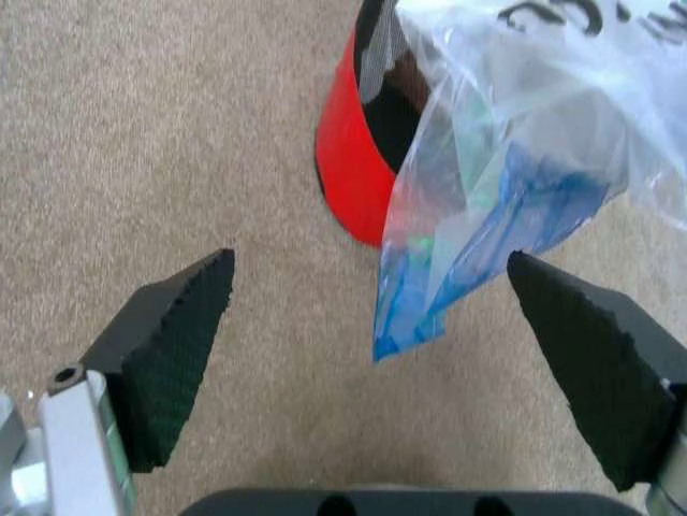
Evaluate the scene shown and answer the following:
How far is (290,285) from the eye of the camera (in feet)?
1.378

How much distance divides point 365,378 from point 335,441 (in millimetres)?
66

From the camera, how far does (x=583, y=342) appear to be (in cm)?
9.2

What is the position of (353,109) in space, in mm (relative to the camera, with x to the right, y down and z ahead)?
(11, -106, 325)

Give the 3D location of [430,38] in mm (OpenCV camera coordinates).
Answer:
(46, -86, 180)

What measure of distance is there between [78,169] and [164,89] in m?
0.112

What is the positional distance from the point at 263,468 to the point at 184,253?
0.195 metres

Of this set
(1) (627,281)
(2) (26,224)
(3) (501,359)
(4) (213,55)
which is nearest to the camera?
(2) (26,224)

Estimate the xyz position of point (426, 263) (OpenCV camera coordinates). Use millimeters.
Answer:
(46, 1, 191)

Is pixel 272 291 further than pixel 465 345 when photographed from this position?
No

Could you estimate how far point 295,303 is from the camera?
0.418 metres

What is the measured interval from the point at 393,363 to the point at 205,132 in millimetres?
314

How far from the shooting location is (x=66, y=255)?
0.341m

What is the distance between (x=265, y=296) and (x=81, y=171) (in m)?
0.213

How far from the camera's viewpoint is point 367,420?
16.72 inches

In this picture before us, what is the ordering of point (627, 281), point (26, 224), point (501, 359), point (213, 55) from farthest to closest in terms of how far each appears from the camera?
point (627, 281), point (501, 359), point (213, 55), point (26, 224)

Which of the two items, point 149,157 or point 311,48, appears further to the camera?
point 311,48

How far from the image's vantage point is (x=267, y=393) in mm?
389

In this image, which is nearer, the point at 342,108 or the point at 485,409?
the point at 342,108

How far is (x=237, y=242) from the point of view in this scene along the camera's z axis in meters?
0.406

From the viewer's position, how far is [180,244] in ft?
1.252

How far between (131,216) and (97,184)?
0.136 feet

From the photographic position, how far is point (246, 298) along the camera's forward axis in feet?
1.308
